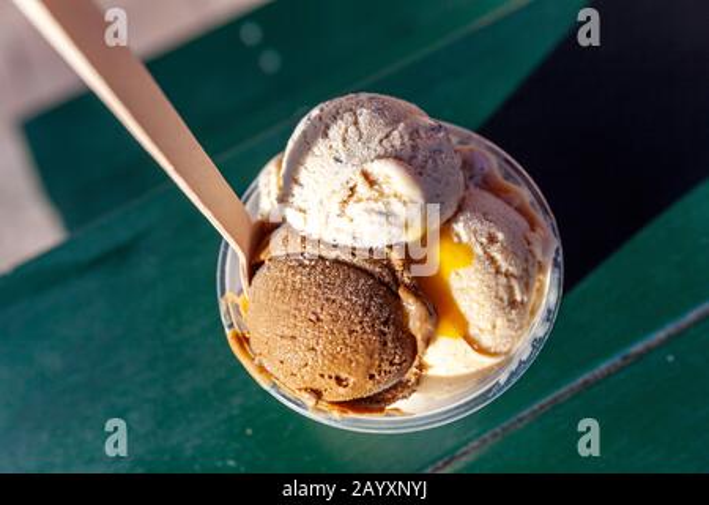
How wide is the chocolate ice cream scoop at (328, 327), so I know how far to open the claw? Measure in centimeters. 4.7
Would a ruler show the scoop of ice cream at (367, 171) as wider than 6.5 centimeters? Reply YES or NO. NO.
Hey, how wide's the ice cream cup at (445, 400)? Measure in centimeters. 9.5
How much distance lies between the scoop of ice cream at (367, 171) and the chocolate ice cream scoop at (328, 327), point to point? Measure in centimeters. 4.3
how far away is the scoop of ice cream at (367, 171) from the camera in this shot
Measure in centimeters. 29.6
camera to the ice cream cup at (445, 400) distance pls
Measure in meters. 0.325
